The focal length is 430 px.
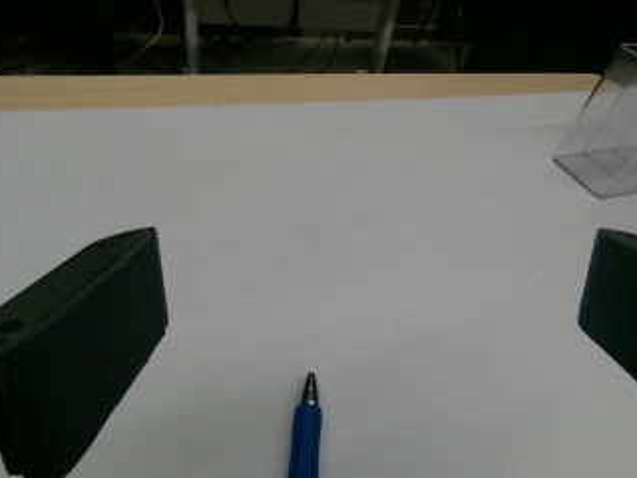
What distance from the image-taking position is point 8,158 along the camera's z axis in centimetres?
27.7

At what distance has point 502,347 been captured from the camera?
222 millimetres

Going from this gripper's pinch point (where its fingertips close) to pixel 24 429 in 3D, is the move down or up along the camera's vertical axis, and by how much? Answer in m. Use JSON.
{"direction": "down", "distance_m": 0.017}

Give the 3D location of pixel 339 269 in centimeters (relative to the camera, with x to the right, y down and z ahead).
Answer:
(1.2, 1.7, 24.5)

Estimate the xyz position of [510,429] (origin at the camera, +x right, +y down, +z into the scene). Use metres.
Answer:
(0.087, 0.086, 0.190)

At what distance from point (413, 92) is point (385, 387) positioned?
365mm

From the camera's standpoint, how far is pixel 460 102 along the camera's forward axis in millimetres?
430

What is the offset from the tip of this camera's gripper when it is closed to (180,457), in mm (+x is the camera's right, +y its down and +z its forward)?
(-69, 75, 54)

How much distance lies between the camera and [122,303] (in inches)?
3.04

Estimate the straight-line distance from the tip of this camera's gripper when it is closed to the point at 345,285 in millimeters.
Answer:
126

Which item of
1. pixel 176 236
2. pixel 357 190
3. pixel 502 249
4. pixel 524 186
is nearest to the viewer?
pixel 176 236

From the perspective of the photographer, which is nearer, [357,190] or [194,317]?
[194,317]

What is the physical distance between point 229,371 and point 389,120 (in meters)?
0.269

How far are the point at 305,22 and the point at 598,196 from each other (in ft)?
4.894

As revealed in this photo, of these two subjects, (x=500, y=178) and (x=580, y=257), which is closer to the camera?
(x=580, y=257)

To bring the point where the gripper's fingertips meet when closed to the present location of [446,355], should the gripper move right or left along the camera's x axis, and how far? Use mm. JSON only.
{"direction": "right", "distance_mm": 48}

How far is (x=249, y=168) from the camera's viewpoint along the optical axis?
30.2 centimetres

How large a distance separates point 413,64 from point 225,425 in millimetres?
2213

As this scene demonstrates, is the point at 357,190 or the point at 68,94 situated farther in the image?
the point at 68,94

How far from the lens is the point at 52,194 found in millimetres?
259

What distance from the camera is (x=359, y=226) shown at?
27.4cm

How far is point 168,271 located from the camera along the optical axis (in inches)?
9.02

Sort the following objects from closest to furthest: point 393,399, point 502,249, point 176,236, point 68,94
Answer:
point 393,399 → point 176,236 → point 502,249 → point 68,94

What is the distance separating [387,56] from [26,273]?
218.8 cm

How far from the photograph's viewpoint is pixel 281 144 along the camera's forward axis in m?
0.329

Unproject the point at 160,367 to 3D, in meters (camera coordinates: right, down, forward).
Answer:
(-0.068, 0.056, 0.191)

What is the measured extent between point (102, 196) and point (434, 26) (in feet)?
8.108
